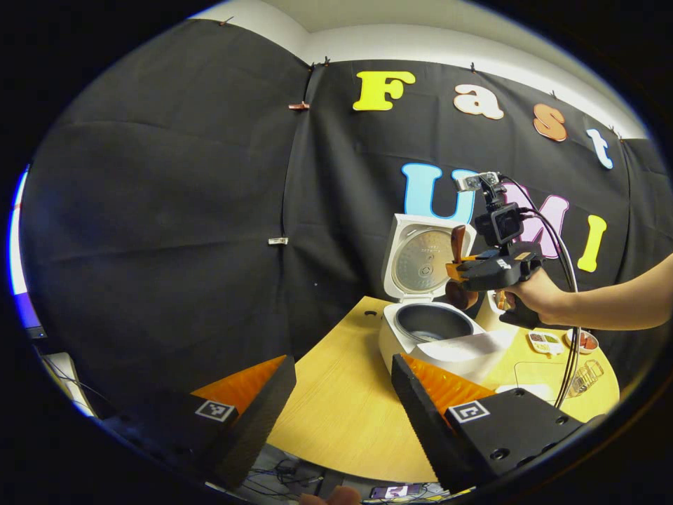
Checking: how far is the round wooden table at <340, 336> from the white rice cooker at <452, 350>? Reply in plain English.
They're about 383mm apart.

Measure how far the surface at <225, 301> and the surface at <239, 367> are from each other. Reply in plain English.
Around 379mm, point to point.

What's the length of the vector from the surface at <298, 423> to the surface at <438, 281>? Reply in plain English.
Around 536mm.

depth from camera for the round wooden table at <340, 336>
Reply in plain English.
The camera is 642mm from the round wooden table at <340, 336>.

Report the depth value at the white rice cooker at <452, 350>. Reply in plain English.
Its depth is about 327mm.

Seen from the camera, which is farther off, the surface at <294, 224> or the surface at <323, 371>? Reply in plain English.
My answer is the surface at <294, 224>.

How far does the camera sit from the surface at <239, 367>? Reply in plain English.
About 811mm from the camera.

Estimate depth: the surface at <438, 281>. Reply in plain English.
Looks like 587mm.

